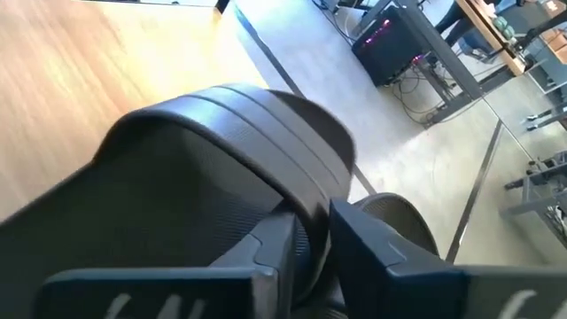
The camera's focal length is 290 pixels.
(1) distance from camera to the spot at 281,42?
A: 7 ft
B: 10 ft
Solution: A
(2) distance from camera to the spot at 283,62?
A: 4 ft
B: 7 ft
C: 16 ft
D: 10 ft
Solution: B
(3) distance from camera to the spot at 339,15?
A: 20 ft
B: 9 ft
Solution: B
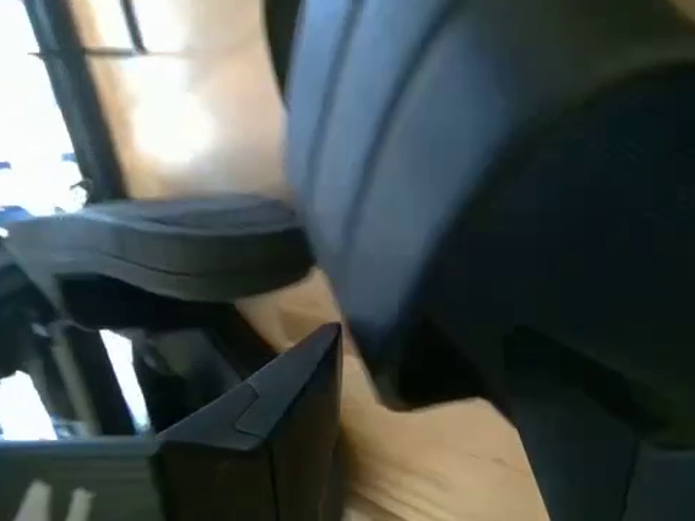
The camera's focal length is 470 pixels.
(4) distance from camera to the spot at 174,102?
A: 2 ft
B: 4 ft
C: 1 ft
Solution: C
